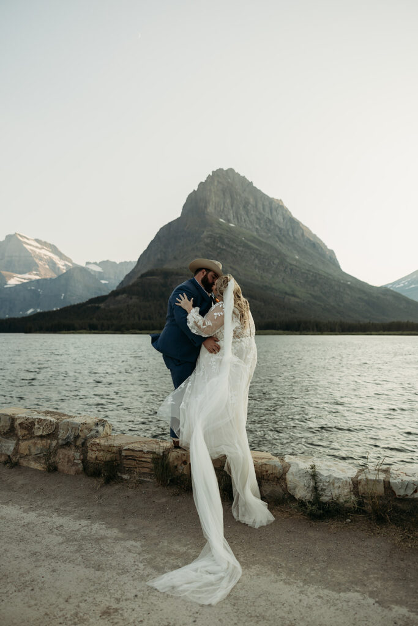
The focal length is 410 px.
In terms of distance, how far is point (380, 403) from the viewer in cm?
2955

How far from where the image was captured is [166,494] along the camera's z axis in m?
5.64

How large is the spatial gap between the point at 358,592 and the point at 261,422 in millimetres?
19639

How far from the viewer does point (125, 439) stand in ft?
21.7

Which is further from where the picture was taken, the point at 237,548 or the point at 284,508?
the point at 284,508

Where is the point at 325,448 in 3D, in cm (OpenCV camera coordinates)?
(507, 588, 1770)

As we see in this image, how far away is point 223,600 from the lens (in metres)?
3.46

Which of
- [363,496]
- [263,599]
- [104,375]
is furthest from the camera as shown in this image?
[104,375]

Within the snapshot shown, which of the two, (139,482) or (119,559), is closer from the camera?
(119,559)

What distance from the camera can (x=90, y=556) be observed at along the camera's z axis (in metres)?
4.14

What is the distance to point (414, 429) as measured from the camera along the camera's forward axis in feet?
70.8

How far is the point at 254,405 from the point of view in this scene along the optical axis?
28219 millimetres

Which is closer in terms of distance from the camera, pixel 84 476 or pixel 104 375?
pixel 84 476

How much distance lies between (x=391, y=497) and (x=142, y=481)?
11.0ft

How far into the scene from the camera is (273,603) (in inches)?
133

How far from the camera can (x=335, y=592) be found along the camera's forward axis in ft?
11.6

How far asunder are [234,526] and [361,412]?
933 inches

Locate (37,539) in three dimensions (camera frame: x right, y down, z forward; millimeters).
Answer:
(-1906, 2514, 4523)

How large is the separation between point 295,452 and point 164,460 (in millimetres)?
11984

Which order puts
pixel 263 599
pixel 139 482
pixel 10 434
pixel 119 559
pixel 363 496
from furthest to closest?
pixel 10 434 > pixel 139 482 > pixel 363 496 > pixel 119 559 > pixel 263 599

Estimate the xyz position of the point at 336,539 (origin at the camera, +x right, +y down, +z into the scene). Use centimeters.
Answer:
(140, 248, 446)

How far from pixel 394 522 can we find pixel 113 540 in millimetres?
3167

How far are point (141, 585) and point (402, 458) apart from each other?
1524cm
